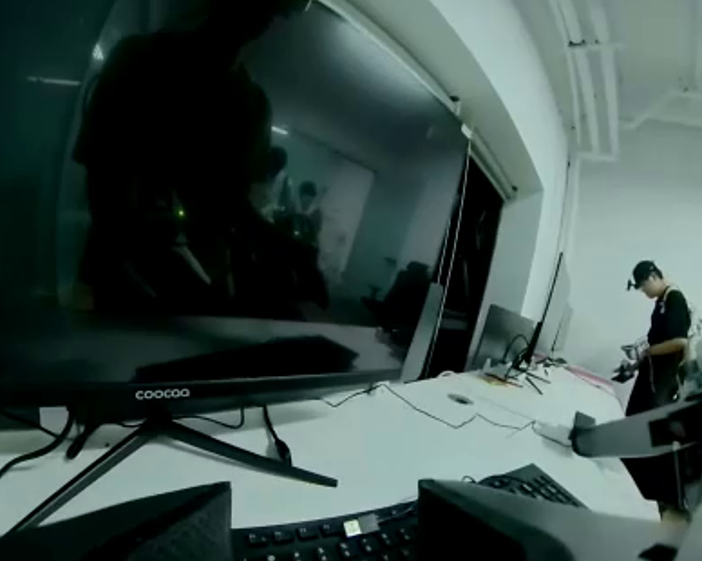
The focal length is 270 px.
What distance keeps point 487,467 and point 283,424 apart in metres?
0.321

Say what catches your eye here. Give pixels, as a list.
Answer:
- person (657, 333)

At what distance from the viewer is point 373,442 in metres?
0.350

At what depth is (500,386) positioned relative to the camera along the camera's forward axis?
803mm

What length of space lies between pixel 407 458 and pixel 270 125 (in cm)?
41.1

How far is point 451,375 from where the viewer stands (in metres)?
0.812

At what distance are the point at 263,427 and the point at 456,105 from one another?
1260 mm

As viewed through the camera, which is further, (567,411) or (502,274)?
(502,274)

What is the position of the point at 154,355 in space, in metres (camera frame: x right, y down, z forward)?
(-0.148, 0.051, 0.171)

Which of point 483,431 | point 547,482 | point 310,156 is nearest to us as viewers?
point 310,156

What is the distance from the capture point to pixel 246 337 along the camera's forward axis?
220 millimetres

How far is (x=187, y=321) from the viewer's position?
18.5 cm

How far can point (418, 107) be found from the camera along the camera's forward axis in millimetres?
292

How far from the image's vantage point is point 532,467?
0.299 metres

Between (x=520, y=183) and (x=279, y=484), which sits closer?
(x=279, y=484)

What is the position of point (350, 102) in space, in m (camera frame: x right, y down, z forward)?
(0.001, -0.162, 0.238)

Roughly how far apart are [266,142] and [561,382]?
153.1cm

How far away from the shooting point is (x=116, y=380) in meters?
0.153
